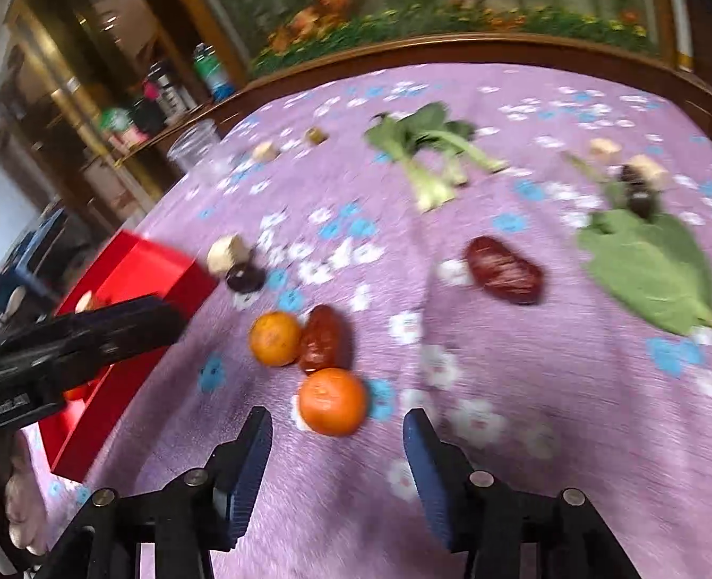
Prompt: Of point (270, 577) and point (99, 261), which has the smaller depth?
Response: point (270, 577)

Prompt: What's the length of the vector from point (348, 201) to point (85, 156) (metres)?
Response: 5.559

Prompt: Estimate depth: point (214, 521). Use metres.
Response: 0.059

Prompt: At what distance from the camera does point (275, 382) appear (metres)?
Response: 0.185

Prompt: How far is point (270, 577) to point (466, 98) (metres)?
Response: 0.526

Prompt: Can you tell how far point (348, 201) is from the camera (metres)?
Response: 0.279

